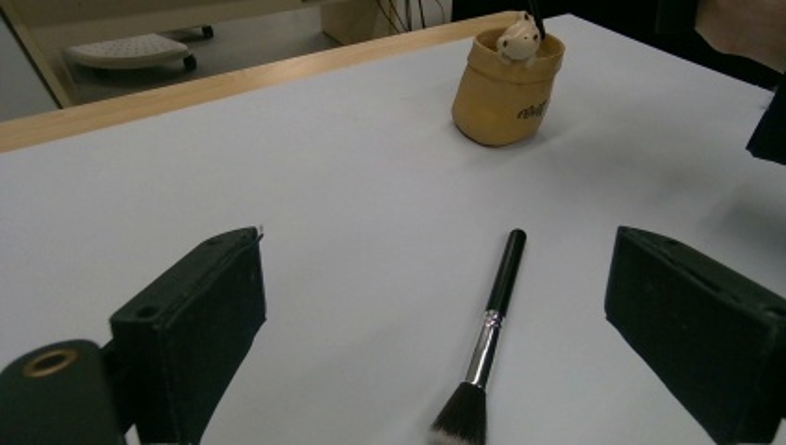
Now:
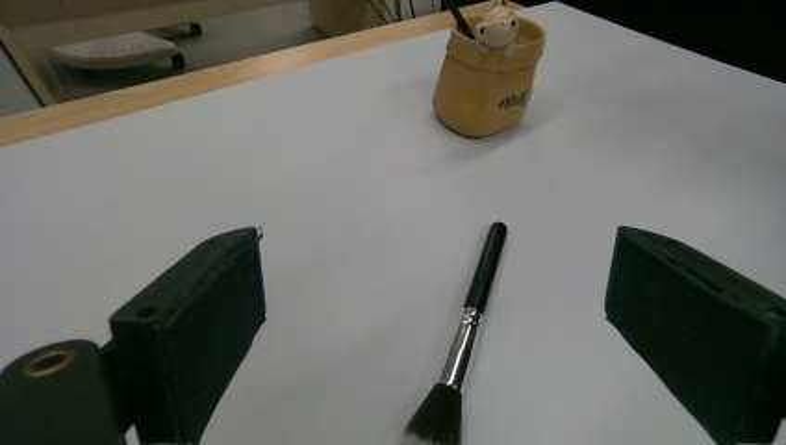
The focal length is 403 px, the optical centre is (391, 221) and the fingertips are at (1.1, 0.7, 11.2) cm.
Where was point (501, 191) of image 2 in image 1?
[518, 199]
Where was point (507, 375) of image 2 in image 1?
[528, 376]
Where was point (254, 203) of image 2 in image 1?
[265, 205]
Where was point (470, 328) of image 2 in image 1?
[493, 331]
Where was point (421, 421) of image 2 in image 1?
[449, 418]
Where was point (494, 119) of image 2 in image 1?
[512, 129]
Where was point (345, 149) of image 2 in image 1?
[365, 155]
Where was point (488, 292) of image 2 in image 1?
[509, 296]
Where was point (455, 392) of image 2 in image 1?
[479, 391]
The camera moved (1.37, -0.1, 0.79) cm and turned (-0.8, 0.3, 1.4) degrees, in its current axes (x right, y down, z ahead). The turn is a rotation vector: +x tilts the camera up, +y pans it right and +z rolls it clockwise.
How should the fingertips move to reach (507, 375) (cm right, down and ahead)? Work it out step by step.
Match in image 1: (528, 376)
Lens distortion: small
Corrected for the turn = (528, 376) rotated by (0.8, -0.3, -1.4) degrees = (529, 366)
Shift in x = 529 − 507 = 22 px
Pixels from centre = 529 − 391 = 138 px
Depth = (focal length × move right − pixels from centre × move ahead) ÷ shift = (403 × 1.37 − 138 × 0.79) ÷ 22 = (552.11 − 109.02) ÷ 22 = 443.09 ÷ 22 = 20.1 cm
Right of the camera = (x − centre x) × depth ÷ focal length = (507 − 391) × 20.1 ÷ 403 = 5.8 cm
Down from the camera = (y − centre y) × depth ÷ focal length = (375 − 221) × 20.1 ÷ 403 = 7.7 cm
From the fingertips = (right, down, depth) − fingertips = (5.8, 7.7, 20.1) − (1.1, 0.7, 11.2) = (4.7, 7.0, 8.9) cm
Would closing now pinch that exact spot? no
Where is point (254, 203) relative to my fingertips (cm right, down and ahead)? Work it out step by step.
Match in image 1: (265, 205)
Lens distortion: small
Corrected for the turn = (265, 205) rotated by (0.8, -0.3, -1.4) degrees = (262, 202)
Shift in x = 262 − 254 = 8 px, too small to triangulate
Depth by eye ≈ 27.9 cm
Right of the camera = (x − centre x) × depth ÷ focal length = (254 − 391) × 27.9 ÷ 403 = -9.5 cm
Down from the camera = (y − centre y) × depth ÷ focal length = (203 − 221) × 27.9 ÷ 403 = -1.2 cm
From the fingertips = (right, down, depth) − fingertips = (-9.5, -1.2, 27.9) − (1.1, 0.7, 11.2) = (-10.6, -1.9, 16.7) cm
Would closing now pinch that exact spot? no
